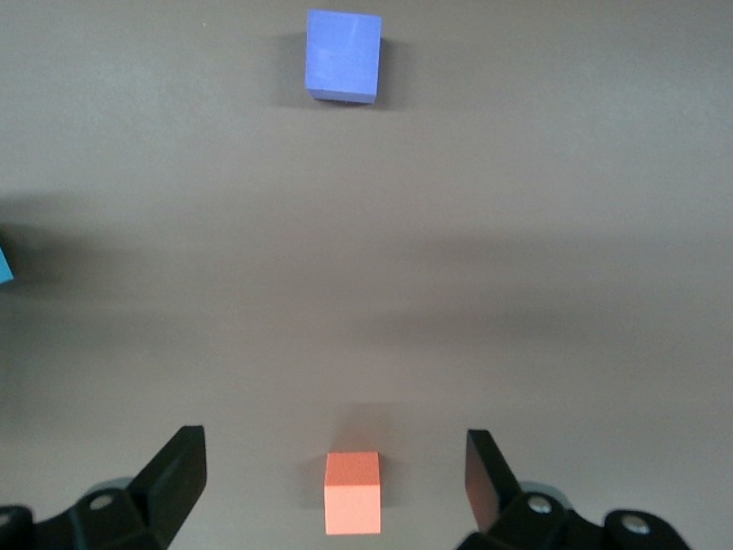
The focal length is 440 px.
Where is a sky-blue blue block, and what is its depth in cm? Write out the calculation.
Location: (341, 48)
Edge pixels: (306, 54), (378, 59)
Size in pixels = √((378 - 306)² + (59 - 54)²) = 72 px
Actual size ≈ 6.0 cm
Depth = focal length × actual size / size in pixels = 440 × 6.0 / 72 = 36.7 cm
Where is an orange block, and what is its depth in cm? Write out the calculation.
Location: (352, 489)
Edge pixels: (324, 493), (379, 493)
Size in pixels = 379 - 324 = 55 px
Actual size ≈ 5.9 cm
Depth = focal length × actual size / size in pixels = 440 × 5.9 / 55 = 47.2 cm
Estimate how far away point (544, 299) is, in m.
0.48
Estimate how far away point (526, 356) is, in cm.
50.2
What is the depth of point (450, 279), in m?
0.47
